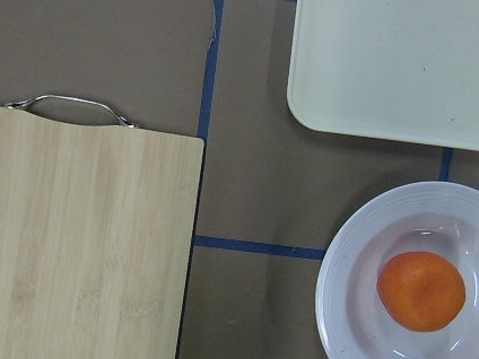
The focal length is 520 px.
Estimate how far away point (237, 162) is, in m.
0.494
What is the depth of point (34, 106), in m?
0.473
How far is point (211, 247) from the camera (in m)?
0.496
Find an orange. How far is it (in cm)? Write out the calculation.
Location: (419, 286)
Opposite edges: (390, 259), (451, 320)
Apparent size = √((451 − 390)² + (320 − 259)²) = 86 px
True size ≈ 7.5 cm
Distance = focal length × true size / apparent size = 520 × 7.5 / 86 = 45.3 cm
